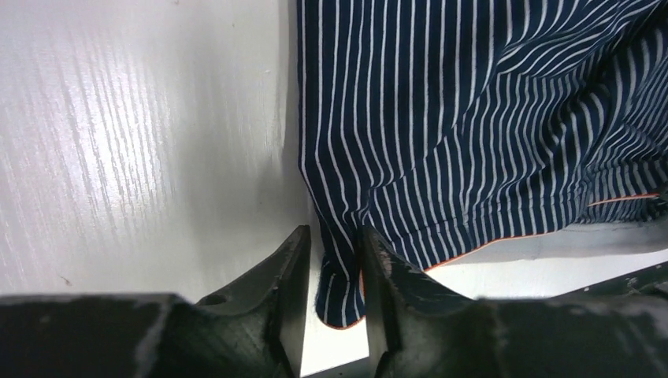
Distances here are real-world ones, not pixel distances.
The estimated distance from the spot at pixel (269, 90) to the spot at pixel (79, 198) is eight centimetres.
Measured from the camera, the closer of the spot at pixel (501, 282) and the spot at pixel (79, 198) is the spot at pixel (79, 198).
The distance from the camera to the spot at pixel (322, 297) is fifteen centimetres.
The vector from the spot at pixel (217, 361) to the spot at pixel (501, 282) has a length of twenty-two centimetres.
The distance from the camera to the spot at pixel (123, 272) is thirteen centimetres.
